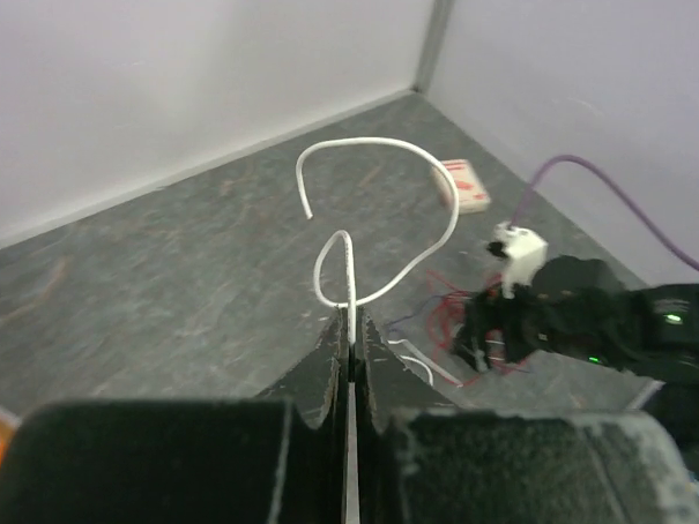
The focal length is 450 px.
What's the camera's distance to the spot at x=577, y=261 in inches? Just the number. -> 16.8
Which is at a greater distance from the camera, the spot at x=283, y=176 or the spot at x=387, y=366? -> spot at x=283, y=176
Looking at this photo, would you say the spot at x=214, y=147 is nearer to the camera than the spot at x=148, y=283? -> No
At what distance from the camera does the spot at x=401, y=299 appear in inches? Just the number. -> 26.9
How far off is the spot at x=541, y=45 from whoever took this picture in inches? Just the number. -> 30.4
